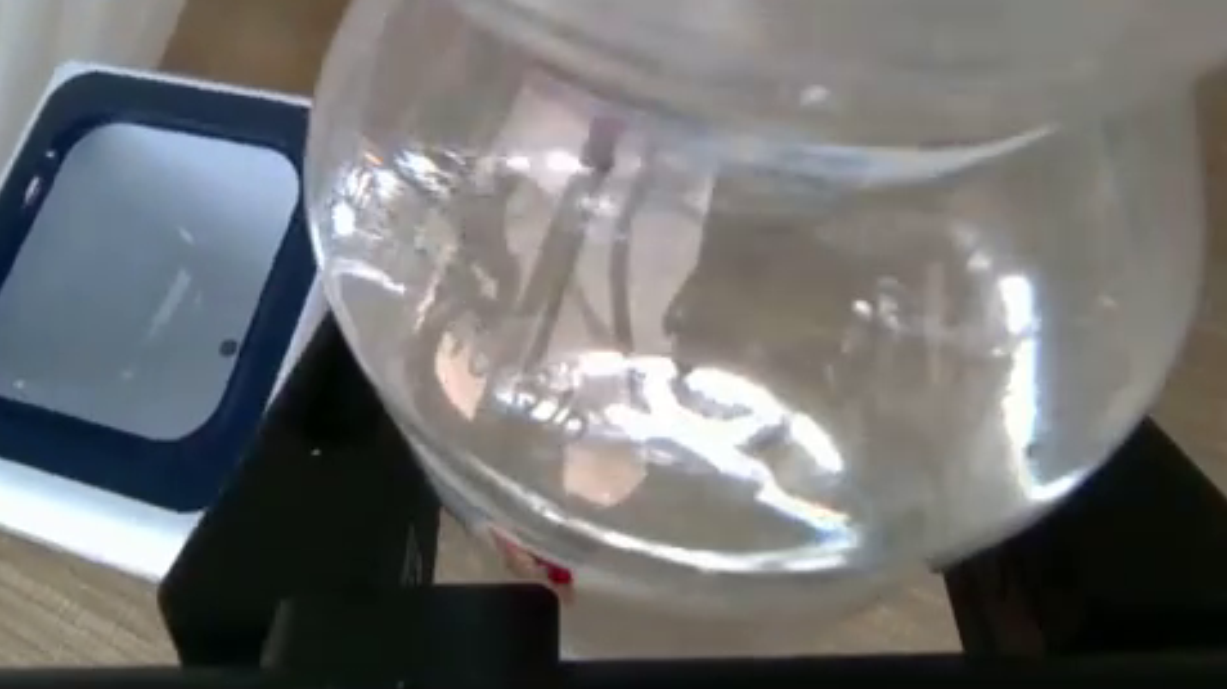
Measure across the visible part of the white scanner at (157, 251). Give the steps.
Physical size ≈ 10.3 cm
Endpoints: (14, 531), (241, 90)
Size in pixels = √((241 - 14)² + (531 - 90)²) = 496 px
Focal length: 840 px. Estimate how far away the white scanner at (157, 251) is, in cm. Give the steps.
Depth = focal length · physical size / size in pixels = 840 · 10.3 / 496 = 17.4 cm
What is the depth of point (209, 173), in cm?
18.5
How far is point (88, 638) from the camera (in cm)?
20.3
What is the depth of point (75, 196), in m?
0.19
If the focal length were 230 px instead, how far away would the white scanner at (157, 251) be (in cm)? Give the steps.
Depth = focal length · physical size / size in pixels = 230 · 10.3 / 496 = 4.8 cm
